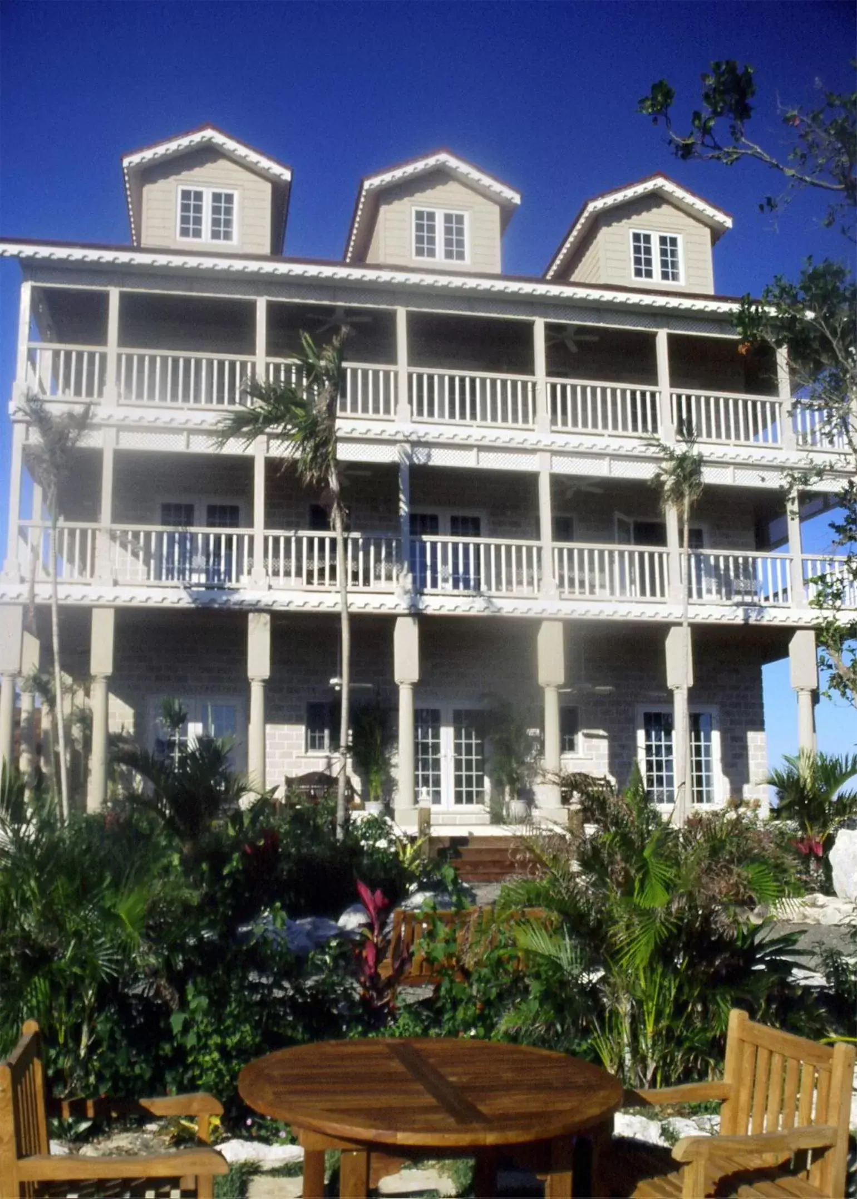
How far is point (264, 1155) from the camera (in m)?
5.348
